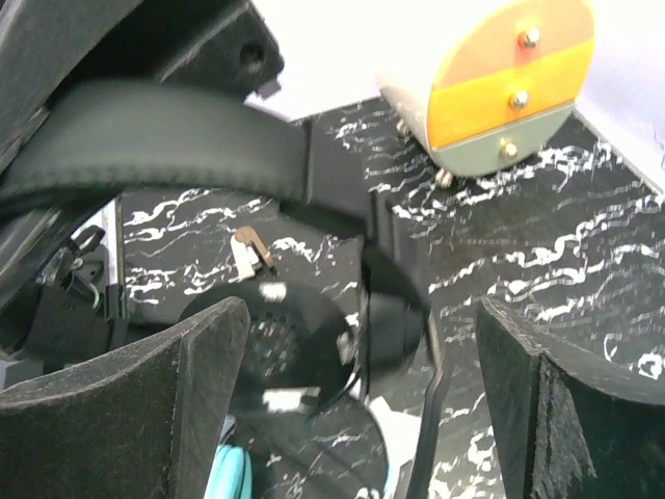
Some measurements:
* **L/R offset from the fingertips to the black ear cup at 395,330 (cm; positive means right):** +1.3
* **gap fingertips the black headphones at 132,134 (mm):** 82
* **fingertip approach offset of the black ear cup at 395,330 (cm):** 0.5
